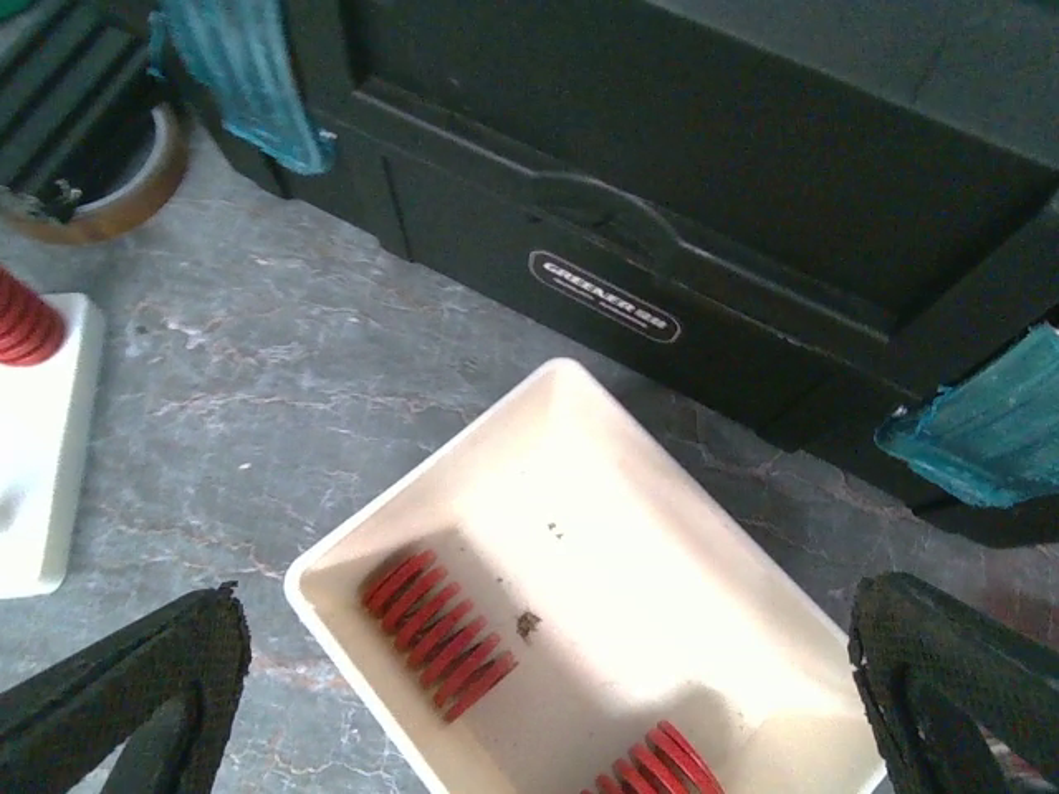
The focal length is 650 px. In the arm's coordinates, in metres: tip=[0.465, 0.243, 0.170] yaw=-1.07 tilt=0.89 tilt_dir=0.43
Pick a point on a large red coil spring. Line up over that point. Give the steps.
Large red coil spring: pixel (409, 596)
Going straight down, the gripper lands at: (500, 651)
Error right in the picture ≈ -0.030 m
Error up in the picture ≈ 0.015 m
Picture right, in the arm's axes = (cos(yaw), sin(yaw)) = (cos(-1.07), sin(-1.07)) = (0.480, -0.877)
Picture up, in the arm's axes = (-sin(yaw), cos(yaw)) = (0.877, 0.480)
Move = error right × picture right + error up × picture up = -0.030 × (0.480, -0.877) + 0.015 × (0.877, 0.480) = (-0.001, 0.034) m
Target = tip + move = (0.465, 0.243) + (-0.001, 0.034) = (0.464, 0.277) m
Length of the move = √((-0.001)² + 0.034²) = 0.034 m
Lined up before the move (within 0.02 m)? 0.034 ≥ 0.02, so no
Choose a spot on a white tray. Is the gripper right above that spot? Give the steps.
White tray: pixel (556, 511)
Going straight down, the gripper lands at: (500, 651)
Error right in the picture ≈ 0.022 m
Error up in the picture ≈ 0.052 m
Picture right, in the arm's axes = (cos(yaw), sin(yaw)) = (cos(-1.07), sin(-1.07)) = (0.480, -0.877)
Picture up, in the arm's axes = (-sin(yaw), cos(yaw)) = (0.877, 0.480)
Move = error right × picture right + error up × picture up = 0.022 × (0.480, -0.877) + 0.052 × (0.877, 0.480) = (0.056, 0.006) m
Target = tip + move = (0.465, 0.243) + (0.056, 0.006) = (0.521, 0.249) m
Length of the move = √(0.056² + 0.006²) = 0.056 m
Lined up (within 0.02 m)? 0.056 ≥ 0.02, so no
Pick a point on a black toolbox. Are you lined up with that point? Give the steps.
Black toolbox: pixel (796, 219)
Going straight down, the gripper lands at: (500, 651)
Error right in the picture ≈ 0.066 m
Error up in the picture ≈ 0.093 m
Picture right, in the arm's axes = (cos(yaw), sin(yaw)) = (cos(-1.07), sin(-1.07)) = (0.480, -0.877)
Picture up, in the arm's axes = (-sin(yaw), cos(yaw)) = (0.877, 0.480)
Move = error right × picture right + error up × picture up = 0.066 × (0.480, -0.877) + 0.093 × (0.877, 0.480) = (0.113, -0.013) m
Target = tip + move = (0.465, 0.243) + (0.113, -0.013) = (0.578, 0.230) m
Length of the move = √(0.113² + (-0.013)²) = 0.114 m
Lined up (within 0.02 m)? 0.114 ≥ 0.02, so no
